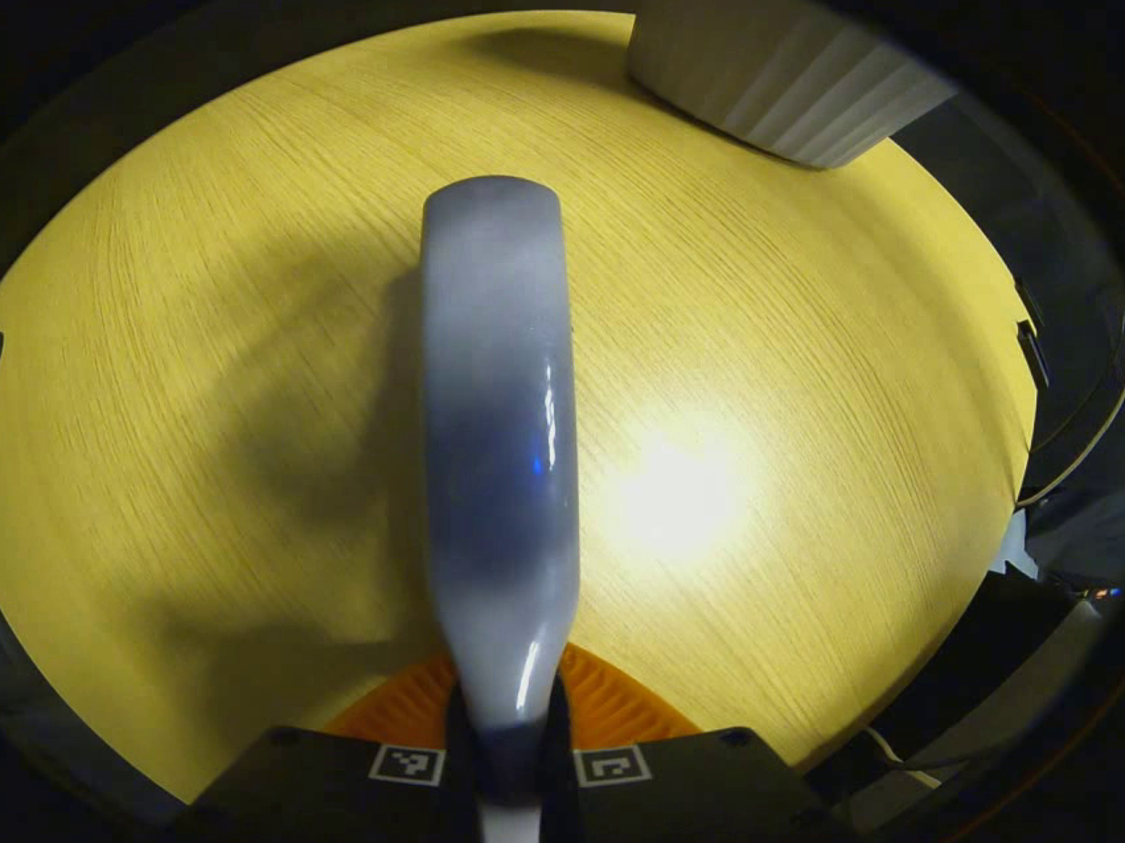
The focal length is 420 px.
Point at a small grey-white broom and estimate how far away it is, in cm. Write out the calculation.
Location: (497, 416)
Edges: (427, 544), (578, 538)
Span in pixels = sqrt((578 - 427)^2 + (544 - 538)^2) = 151 px
True span: about 3.4 cm
Depth = focal length * true span / span in pixels = 420 * 3.4 / 151 = 9.5 cm
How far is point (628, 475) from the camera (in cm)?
14.8
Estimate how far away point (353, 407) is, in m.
0.143
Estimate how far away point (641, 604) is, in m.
0.149
